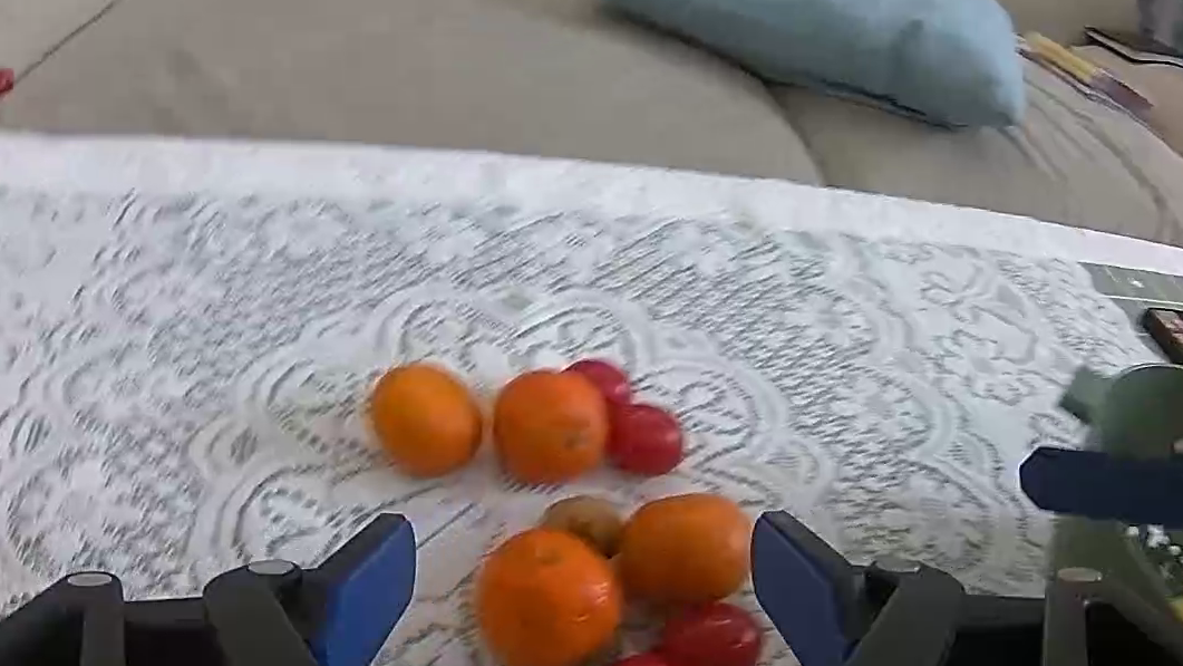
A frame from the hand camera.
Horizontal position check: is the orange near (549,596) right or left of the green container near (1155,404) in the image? left
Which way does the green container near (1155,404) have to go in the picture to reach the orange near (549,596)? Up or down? down
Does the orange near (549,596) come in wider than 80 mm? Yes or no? No.
